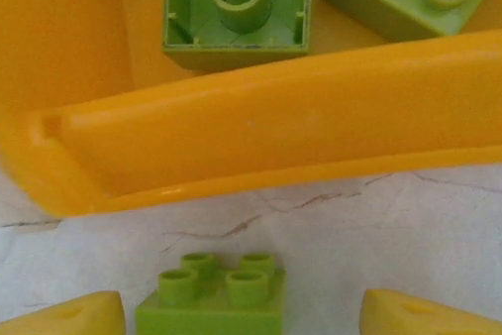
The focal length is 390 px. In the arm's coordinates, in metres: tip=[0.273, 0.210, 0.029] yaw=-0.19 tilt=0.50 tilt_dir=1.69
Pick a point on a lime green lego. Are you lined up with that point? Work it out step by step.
Lime green lego: at (211, 331)
Going straight down, the gripper lands at: (241, 310)
Error right in the image ≈ -0.004 m
Error up in the image ≈ 0.000 m
Image right, in the arm's axes = (cos(yaw), sin(yaw)) = (cos(-0.19), sin(-0.19)) = (0.982, -0.189)
Image up, in the arm's axes = (-sin(yaw), cos(yaw)) = (0.189, 0.982)
Move = error right × image right + error up × image up = -0.004 × (0.982, -0.189) + 0.000 × (0.189, 0.982) = (-0.004, 0.001) m
New position = tip + move = (0.273, 0.210) + (-0.004, 0.001) = (0.269, 0.211) m
Distance to move = √((-0.004)² + 0.001²) = 0.004 m
Lined up (within 0.02 m)? 0.004 < 0.02, so yes
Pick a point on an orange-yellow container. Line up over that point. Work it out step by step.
Orange-yellow container: at (299, 134)
Going straight down, the gripper lands at: (241, 310)
Error right in the image ≈ 0.015 m
Error up in the image ≈ 0.040 m
Image right, in the arm's axes = (cos(yaw), sin(yaw)) = (cos(-0.19), sin(-0.19)) = (0.982, -0.189)
Image up, in the arm's axes = (-sin(yaw), cos(yaw)) = (0.189, 0.982)
Move = error right × image right + error up × image up = 0.015 × (0.982, -0.189) + 0.040 × (0.189, 0.982) = (0.022, 0.036) m
New position = tip + move = (0.273, 0.210) + (0.022, 0.036) = (0.295, 0.246) m
Distance to move = √(0.022² + 0.036²) = 0.042 m
Lined up before moving (within 0.02 m)? 0.042 ≥ 0.02, so no
